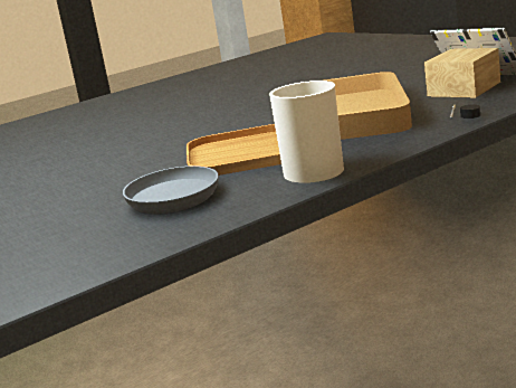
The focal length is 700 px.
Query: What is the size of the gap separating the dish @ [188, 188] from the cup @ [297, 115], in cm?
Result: 8
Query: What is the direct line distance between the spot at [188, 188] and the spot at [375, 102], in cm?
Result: 38
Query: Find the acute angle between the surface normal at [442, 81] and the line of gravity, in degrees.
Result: 90
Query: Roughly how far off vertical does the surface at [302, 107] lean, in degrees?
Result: 1
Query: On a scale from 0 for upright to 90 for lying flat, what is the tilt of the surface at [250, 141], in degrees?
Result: 89
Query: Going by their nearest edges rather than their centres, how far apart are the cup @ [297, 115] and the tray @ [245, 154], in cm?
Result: 2
